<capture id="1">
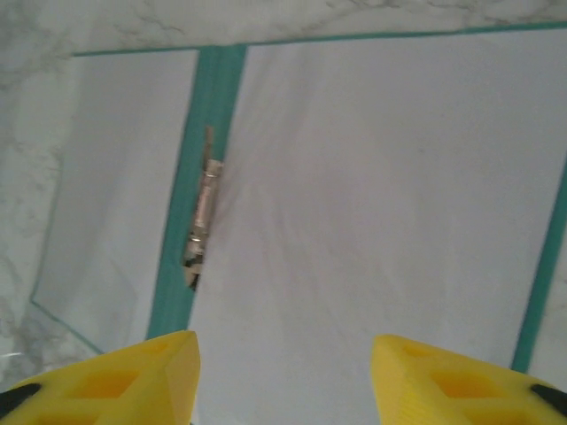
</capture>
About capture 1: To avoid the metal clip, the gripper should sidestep right.
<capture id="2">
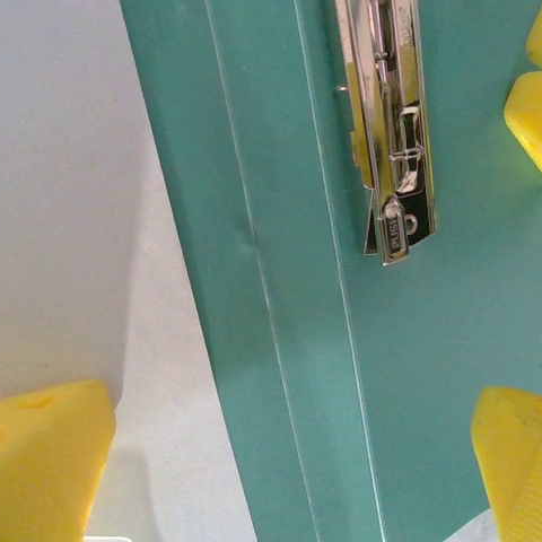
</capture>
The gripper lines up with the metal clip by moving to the right.
